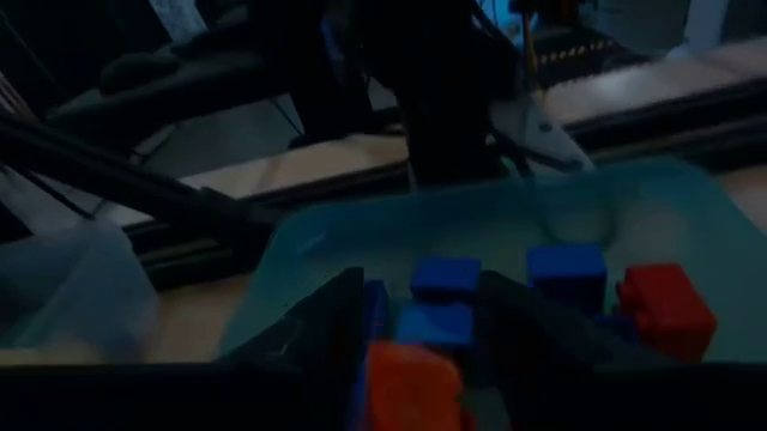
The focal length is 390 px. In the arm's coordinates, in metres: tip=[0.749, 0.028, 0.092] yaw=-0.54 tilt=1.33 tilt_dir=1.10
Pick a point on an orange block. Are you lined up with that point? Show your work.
Orange block: pixel (412, 383)
Where the gripper would land if lowered straight down: (448, 361)
Offset right in the picture ~ -0.014 m
Offset up in the picture ~ -0.005 m
Picture right, in the arm's axes = (cos(yaw), sin(yaw)) = (cos(-0.54), sin(-0.54)) = (0.858, -0.514)
Picture up, in the arm's axes = (-sin(yaw), cos(yaw)) = (0.514, 0.858)
Move = offset right * picture right + offset up * picture up = -0.014 * (0.858, -0.514) + (-0.005) * (0.514, 0.858) = (-0.015, 0.003) m
Goal = tip + move = (0.749, 0.028) + (-0.015, 0.003) = (0.734, 0.031) m
Length of the move = sqrt((-0.015)**2 + 0.003**2) = 0.015 m
Lined up (within 0.02 m)? 0.015 < 0.02, so yes
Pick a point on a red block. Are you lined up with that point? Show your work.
Red block: pixel (665, 304)
Where the gripper would land if lowered straight down: (448, 361)
Offset right in the picture ~ 0.081 m
Offset up in the picture ~ 0.021 m
Picture right, in the arm's axes = (cos(yaw), sin(yaw)) = (cos(-0.54), sin(-0.54)) = (0.858, -0.514)
Picture up, in the arm's axes = (-sin(yaw), cos(yaw)) = (0.514, 0.858)
Move = offset right * picture right + offset up * picture up = 0.081 * (0.858, -0.514) + 0.021 * (0.514, 0.858) = (0.080, -0.024) m
Goal = tip + move = (0.749, 0.028) + (0.080, -0.024) = (0.829, 0.004) m
Length of the move = sqrt(0.080**2 + (-0.024)**2) = 0.084 m
Lined up (within 0.02 m)? 0.084 >= 0.02, so no
